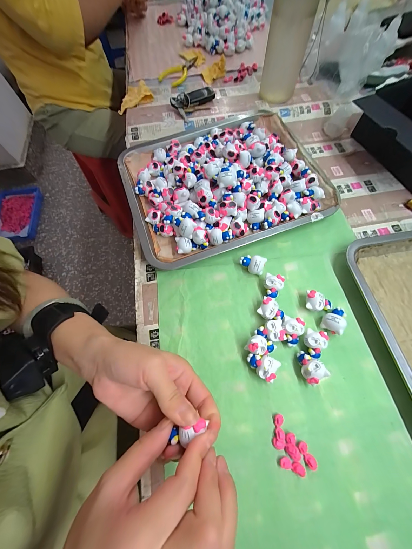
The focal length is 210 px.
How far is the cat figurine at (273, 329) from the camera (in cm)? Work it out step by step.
Edges: (254, 331), (285, 331)
Actual size: about 3.7 cm
Size in the image = 285 - 254 = 31 px
Distance = focal length * actual size / size in the image = 210 * 3.7 / 31 = 25.1 cm
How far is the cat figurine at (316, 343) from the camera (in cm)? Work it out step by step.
Edges: (315, 330), (315, 358)
Actual size: about 3.3 cm
Size in the image = 358 - 330 = 28 px
Distance = focal length * actual size / size in the image = 210 * 3.3 / 28 = 24.8 cm
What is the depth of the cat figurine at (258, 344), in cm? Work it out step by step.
Edges: (250, 338), (271, 352)
Actual size: about 3.0 cm
Size in the image = sqrt((271 - 250)^2 + (352 - 338)^2) = 25 px
Distance = focal length * actual size / size in the image = 210 * 3.0 / 25 = 25.2 cm
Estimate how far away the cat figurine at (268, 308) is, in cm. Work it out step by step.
Edges: (257, 312), (283, 312)
Actual size: about 3.3 cm
Size in the image = 283 - 257 = 26 px
Distance = focal length * actual size / size in the image = 210 * 3.3 / 26 = 26.7 cm
